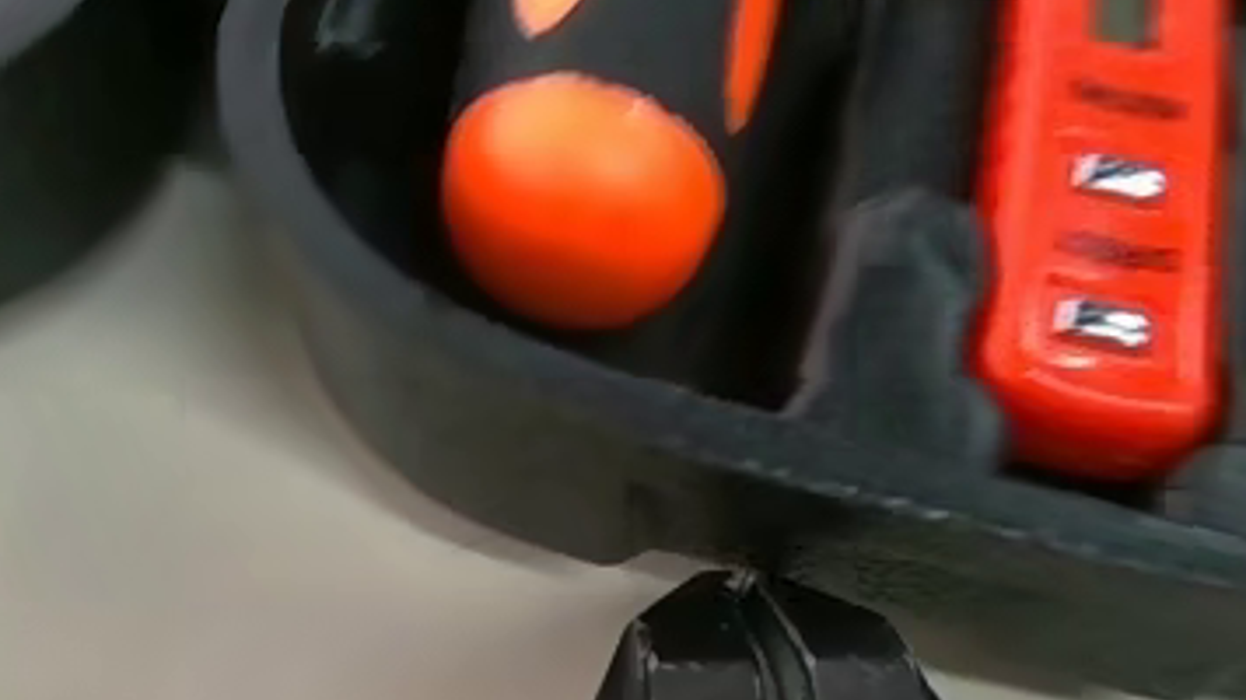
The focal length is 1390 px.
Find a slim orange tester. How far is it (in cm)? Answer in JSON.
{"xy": [1107, 96], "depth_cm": 10.5}
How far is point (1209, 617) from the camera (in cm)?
8.7
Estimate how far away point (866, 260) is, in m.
0.095
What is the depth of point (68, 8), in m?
0.094
